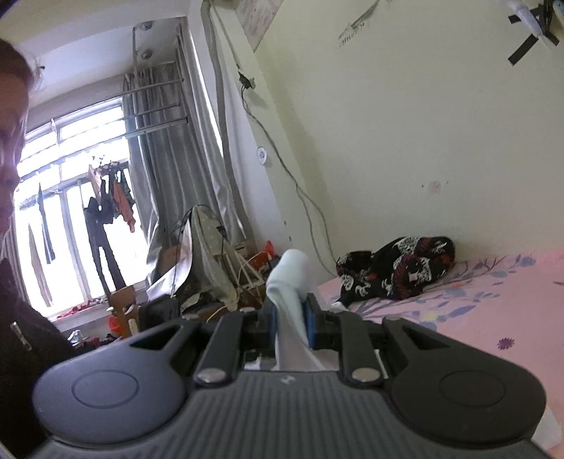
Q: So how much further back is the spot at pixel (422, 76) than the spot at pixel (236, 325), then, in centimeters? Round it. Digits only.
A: 40
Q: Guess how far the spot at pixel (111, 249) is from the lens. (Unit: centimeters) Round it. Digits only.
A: 165
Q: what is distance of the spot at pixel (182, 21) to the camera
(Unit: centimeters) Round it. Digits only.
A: 159
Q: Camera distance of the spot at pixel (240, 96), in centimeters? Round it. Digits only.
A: 105
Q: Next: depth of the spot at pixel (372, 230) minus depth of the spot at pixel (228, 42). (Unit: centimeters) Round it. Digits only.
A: -22
